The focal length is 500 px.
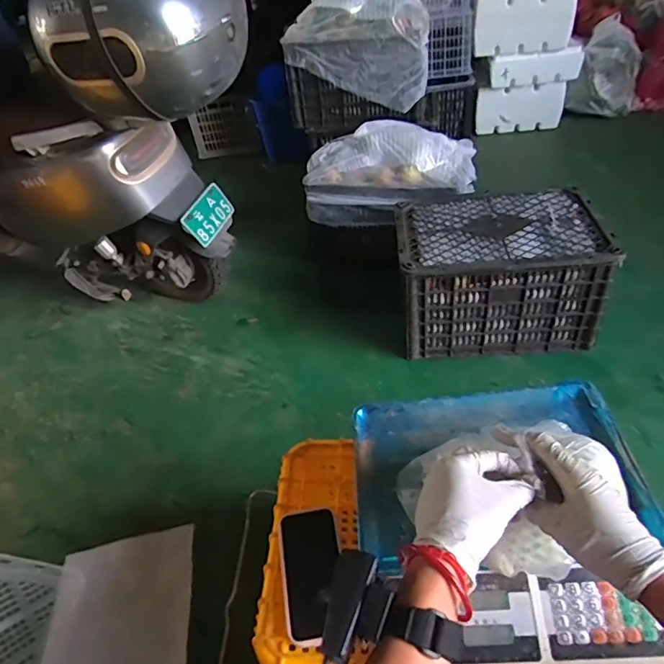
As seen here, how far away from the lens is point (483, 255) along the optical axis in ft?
3.965

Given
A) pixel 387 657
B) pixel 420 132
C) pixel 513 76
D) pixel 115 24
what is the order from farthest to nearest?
pixel 513 76
pixel 420 132
pixel 115 24
pixel 387 657

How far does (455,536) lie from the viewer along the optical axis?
37.1 cm

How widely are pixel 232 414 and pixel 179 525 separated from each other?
303mm

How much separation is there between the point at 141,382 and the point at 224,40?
2.934 feet

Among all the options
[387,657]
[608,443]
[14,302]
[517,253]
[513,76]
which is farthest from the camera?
[513,76]

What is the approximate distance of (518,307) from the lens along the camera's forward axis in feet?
4.096

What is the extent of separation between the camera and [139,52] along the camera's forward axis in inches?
33.63

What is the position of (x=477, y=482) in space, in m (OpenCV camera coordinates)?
(0.119, 0.123, 0.414)

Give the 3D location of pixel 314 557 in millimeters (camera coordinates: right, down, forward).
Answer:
(-24, 301, 672)

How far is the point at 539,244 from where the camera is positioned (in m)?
1.220

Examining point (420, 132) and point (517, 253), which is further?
point (420, 132)

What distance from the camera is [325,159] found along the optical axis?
1639 mm

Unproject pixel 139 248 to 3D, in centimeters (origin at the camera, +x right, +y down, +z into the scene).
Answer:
(-54.1, -23.6, 141.8)

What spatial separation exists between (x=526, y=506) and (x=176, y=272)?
125.2 centimetres

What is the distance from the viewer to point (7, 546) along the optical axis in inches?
41.86

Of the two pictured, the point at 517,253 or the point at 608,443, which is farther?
the point at 517,253

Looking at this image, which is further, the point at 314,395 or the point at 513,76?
the point at 513,76

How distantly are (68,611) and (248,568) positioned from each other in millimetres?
339

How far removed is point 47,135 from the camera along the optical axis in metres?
1.117

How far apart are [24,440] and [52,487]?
192 millimetres

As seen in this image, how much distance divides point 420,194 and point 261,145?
1.245 m

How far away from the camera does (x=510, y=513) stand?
410 millimetres
